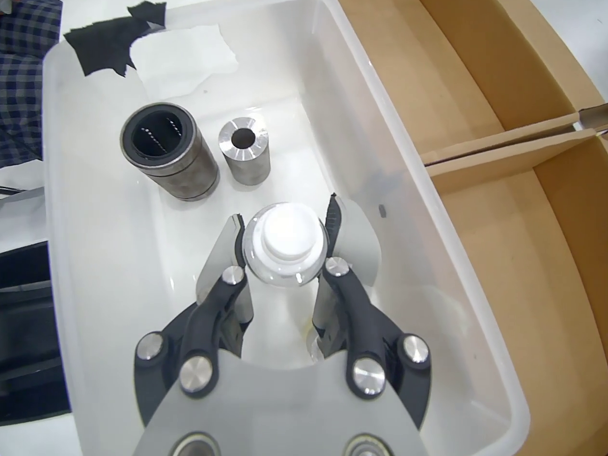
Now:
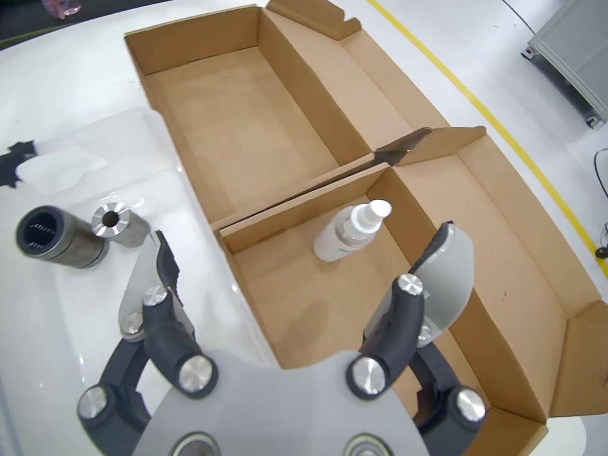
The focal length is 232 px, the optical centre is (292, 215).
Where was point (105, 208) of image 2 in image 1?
[235, 124]
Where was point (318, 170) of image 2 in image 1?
[477, 127]
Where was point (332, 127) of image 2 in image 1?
[509, 73]
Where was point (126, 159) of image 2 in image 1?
[258, 69]
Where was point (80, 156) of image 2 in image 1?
[213, 47]
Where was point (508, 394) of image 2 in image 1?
out of view
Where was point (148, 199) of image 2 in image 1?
[268, 129]
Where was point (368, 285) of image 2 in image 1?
[531, 285]
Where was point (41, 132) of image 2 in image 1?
hidden
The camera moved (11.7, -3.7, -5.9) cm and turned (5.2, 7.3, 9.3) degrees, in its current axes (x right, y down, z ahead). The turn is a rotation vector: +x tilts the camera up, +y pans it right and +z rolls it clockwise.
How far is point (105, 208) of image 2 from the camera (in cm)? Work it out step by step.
Match in image 1: (235, 124)
Lens distortion: small
Without the rotation = (235, 124) rotated by (-5.2, -7.3, -9.3) degrees = (192, 157)
Disparity in x = 192 - 105 = 87 px
Pixels from centre = 192 - 292 = -100 px
Depth = (focal length · move right - pixels from centre · move ahead) / disparity = (232 · 11.7 - (-100) · (-5.9)) / 87 = (2714.4 - 590) / 87 = 2124.4 / 87 = 24.4 cm
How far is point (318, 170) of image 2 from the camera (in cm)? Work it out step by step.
Match in image 1: (477, 127)
Lens distortion: too large to triangulate
Depth ≈ 33.0 cm
